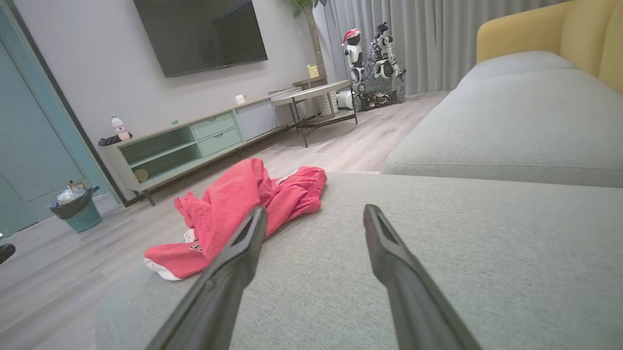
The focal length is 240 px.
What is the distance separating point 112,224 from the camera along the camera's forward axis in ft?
5.546

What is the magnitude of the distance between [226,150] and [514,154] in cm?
215.1

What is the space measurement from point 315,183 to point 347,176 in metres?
0.102

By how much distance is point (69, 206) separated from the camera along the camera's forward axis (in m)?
1.598

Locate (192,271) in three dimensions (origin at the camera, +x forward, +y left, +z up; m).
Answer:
(0.325, 0.162, -0.106)

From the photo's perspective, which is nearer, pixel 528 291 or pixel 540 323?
pixel 540 323

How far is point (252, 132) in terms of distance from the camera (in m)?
2.444

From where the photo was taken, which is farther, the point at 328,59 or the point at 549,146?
the point at 328,59

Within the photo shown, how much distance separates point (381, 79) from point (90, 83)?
3006 millimetres

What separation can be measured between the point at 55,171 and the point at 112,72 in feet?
2.983

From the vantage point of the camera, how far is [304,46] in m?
3.358

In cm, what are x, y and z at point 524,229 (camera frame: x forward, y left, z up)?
(24.0, -21.9, -3.6)

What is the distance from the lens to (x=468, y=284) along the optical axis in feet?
0.664

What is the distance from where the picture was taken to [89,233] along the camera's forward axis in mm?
1635

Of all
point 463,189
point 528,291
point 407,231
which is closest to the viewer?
point 528,291

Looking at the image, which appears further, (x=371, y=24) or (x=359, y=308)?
(x=371, y=24)

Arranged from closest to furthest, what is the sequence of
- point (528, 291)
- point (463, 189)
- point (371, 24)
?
1. point (528, 291)
2. point (463, 189)
3. point (371, 24)

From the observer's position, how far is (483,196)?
0.316 meters

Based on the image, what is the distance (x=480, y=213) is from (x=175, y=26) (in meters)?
2.659

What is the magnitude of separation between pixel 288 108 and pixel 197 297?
2.910 meters

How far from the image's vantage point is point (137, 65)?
6.209 ft

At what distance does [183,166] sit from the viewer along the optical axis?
6.631 feet

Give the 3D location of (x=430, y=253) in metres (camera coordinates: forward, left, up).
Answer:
(0.245, -0.122, -0.060)
